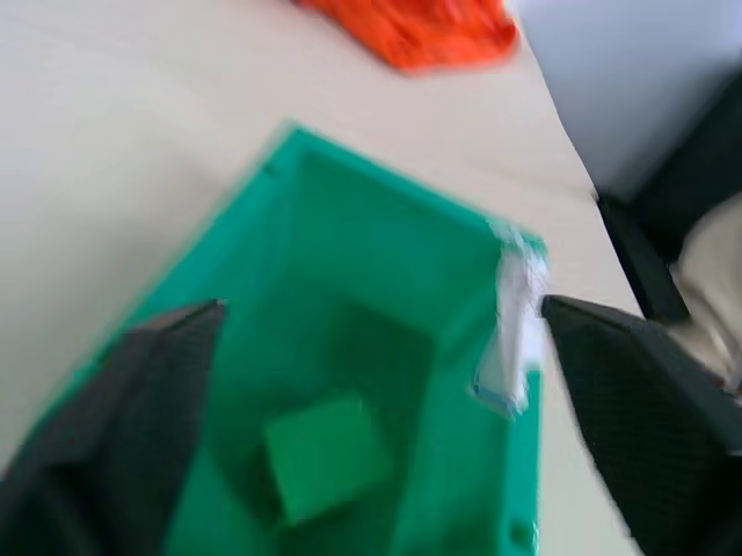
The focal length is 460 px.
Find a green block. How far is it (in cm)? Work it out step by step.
Pixel: (328, 456)
Edge pixels: (274, 475), (379, 440)
Apparent size = √((379 - 274)² + (475 - 440)²) = 111 px
Real size ≈ 4.0 cm
Depth = focal length × real size / apparent size = 460 × 4.0 / 111 = 16.6 cm
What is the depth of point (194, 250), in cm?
14.0
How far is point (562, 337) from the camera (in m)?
0.093
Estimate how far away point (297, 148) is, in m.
0.181
